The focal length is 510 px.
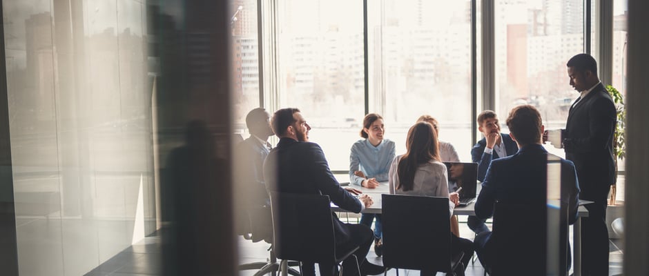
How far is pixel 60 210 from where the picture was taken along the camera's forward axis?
3.34m

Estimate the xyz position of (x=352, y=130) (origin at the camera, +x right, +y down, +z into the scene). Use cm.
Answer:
(34, -10, 608)

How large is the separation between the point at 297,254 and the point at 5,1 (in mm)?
2244

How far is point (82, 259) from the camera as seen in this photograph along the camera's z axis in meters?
3.65

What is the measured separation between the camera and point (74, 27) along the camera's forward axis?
3451 millimetres

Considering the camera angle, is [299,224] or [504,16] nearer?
[299,224]

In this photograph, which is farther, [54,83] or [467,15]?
[467,15]

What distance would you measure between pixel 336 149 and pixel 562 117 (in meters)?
2.54

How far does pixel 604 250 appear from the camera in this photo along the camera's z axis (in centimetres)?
334

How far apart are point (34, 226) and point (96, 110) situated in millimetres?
925

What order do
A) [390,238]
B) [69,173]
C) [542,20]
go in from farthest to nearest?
1. [542,20]
2. [69,173]
3. [390,238]

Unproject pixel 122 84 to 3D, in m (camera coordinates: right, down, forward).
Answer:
(-0.88, -0.23, 2.21)

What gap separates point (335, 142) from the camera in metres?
6.14

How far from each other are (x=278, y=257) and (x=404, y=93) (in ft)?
11.0

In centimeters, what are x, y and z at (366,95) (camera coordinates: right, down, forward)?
(50, -50, 602)

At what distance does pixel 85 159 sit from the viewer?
3488mm

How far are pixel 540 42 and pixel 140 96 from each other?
18.2 ft

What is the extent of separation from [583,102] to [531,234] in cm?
118

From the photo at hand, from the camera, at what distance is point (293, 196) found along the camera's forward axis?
2.90 metres

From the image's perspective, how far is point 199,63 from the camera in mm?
706

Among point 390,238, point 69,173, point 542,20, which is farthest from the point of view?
point 542,20

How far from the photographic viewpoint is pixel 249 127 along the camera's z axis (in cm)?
379

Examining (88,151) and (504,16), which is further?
(504,16)
